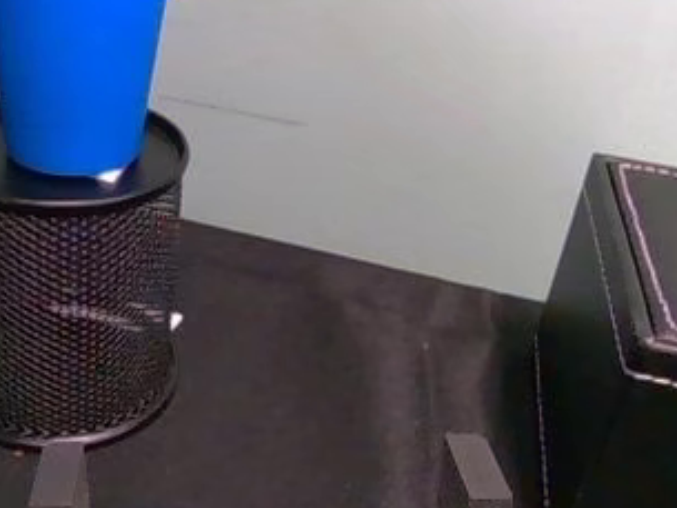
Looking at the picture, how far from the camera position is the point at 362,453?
320 mm

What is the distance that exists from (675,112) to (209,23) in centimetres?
34.0

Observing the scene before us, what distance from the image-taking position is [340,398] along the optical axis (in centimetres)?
34.4

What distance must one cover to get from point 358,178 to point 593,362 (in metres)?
0.44

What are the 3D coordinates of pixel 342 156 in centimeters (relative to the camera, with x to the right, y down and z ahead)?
(0.2, -7.8, 70.0)

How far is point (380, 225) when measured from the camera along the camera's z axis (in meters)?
0.72

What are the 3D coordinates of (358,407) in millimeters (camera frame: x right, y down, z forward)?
(6, 57, 340)

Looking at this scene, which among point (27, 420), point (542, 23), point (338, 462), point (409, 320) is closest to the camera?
point (27, 420)

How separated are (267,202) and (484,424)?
1.378 feet

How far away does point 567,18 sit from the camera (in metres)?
0.61

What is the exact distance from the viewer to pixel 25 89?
24.4 cm

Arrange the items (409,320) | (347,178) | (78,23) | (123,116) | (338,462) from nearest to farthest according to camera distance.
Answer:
1. (78,23)
2. (123,116)
3. (338,462)
4. (409,320)
5. (347,178)

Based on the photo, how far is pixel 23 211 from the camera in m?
0.24

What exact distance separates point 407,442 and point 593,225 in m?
0.10

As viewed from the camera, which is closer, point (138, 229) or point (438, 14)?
point (138, 229)

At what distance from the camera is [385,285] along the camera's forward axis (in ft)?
1.37

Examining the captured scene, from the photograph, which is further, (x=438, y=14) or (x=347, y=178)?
(x=347, y=178)

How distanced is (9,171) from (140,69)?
0.05 m

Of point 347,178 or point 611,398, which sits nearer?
point 611,398

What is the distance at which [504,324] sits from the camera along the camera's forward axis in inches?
15.97

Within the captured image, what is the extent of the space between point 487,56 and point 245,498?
1.423 feet

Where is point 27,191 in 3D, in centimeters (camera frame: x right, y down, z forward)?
(-9.1, -1.8, 24.5)

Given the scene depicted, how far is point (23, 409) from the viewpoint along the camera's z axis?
28.0cm
